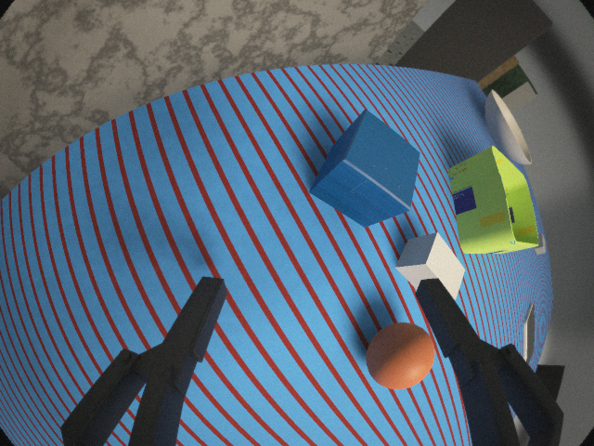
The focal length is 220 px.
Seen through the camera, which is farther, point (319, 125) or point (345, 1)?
point (345, 1)

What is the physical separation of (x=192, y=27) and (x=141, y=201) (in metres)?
0.40

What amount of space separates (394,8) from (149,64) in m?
0.65

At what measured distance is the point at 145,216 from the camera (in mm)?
103

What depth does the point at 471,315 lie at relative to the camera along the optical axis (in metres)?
0.17

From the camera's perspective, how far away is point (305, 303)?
121 millimetres

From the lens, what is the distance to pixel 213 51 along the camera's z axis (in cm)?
35.4

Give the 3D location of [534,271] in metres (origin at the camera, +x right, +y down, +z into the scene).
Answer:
(0.511, 0.105, 0.278)

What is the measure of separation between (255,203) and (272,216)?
1.2cm

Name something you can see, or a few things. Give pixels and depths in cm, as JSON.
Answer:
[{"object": "phone", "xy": [525, 328], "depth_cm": 21.8}, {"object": "bin", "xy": [490, 204], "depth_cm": 14.7}, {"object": "ball", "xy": [400, 356], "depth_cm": 9.3}, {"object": "block", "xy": [431, 263], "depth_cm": 12.1}, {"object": "bowl", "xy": [503, 130], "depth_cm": 25.2}]

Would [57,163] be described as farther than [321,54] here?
No

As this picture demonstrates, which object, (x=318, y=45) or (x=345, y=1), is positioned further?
(x=318, y=45)

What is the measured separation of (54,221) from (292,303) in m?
0.16

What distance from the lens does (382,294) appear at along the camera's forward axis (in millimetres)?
138

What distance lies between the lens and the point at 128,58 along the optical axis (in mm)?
243

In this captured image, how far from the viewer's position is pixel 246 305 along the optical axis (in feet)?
0.36

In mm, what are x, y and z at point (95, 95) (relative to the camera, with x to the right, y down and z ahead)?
(-392, -248, 256)

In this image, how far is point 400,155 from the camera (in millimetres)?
111
